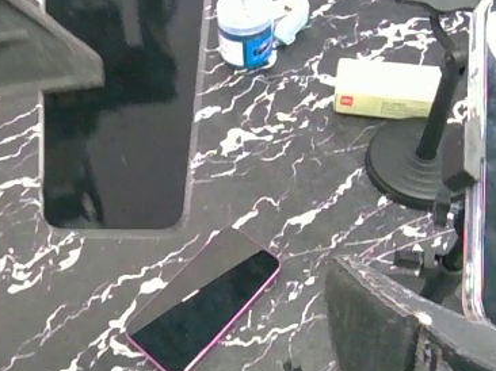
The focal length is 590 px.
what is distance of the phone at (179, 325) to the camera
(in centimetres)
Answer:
about 52.1 cm
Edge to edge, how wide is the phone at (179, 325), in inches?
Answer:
about 2.8 in
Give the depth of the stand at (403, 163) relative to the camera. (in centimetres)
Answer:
about 58.7 cm
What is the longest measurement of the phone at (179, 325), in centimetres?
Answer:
about 14.7 cm
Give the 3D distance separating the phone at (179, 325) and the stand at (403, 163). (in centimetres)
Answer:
about 27.5 cm
